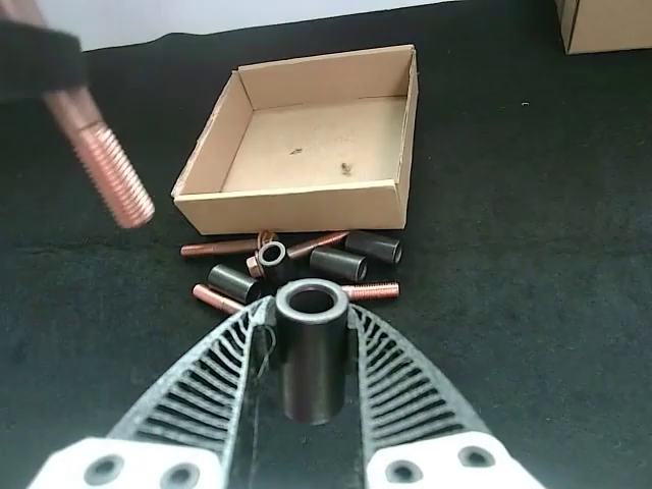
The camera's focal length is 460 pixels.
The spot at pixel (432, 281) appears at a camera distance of 0.28 m.
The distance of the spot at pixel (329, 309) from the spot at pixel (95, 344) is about 0.25 m.
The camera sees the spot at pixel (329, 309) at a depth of 0.13 m.
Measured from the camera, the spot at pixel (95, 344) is 0.31 m away.
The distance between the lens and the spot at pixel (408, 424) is 0.09 m.
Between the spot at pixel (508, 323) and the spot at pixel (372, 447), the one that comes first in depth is the spot at pixel (372, 447).
